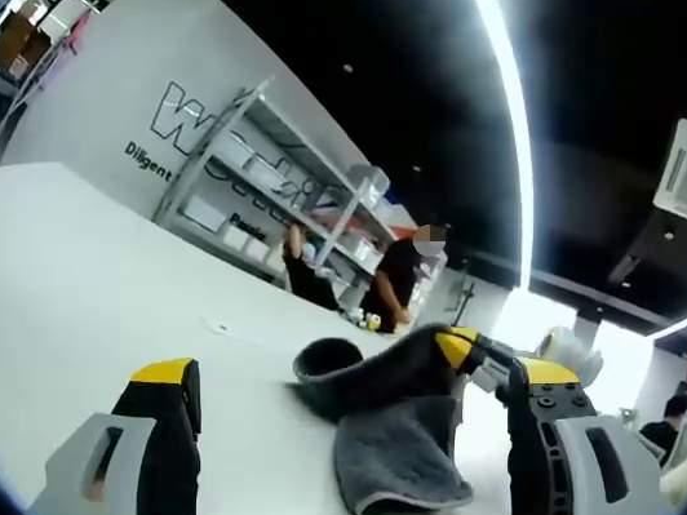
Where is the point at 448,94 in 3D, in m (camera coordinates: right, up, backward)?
(0.956, 1.477, -2.043)

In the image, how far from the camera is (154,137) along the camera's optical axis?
5.863 ft

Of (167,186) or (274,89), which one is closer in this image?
(167,186)

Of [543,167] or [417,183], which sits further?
[417,183]

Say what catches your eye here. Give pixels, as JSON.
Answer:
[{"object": "white bench", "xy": [51, 294]}]

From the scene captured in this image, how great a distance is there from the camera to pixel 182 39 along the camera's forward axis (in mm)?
1515

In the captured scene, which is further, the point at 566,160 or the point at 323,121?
the point at 323,121

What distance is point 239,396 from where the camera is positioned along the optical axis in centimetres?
23.5

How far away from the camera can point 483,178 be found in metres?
2.919

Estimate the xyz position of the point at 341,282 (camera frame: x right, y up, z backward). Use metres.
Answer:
(-0.024, -0.293, -3.263)

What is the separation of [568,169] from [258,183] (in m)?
3.146

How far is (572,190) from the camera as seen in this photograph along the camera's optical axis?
229.0 cm

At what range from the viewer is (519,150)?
1.851 meters

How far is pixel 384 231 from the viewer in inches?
142.47

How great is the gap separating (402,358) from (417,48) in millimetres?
2345

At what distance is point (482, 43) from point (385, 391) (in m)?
2.252

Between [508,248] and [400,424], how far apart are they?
15.665 ft

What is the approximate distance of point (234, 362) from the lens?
11.94 inches
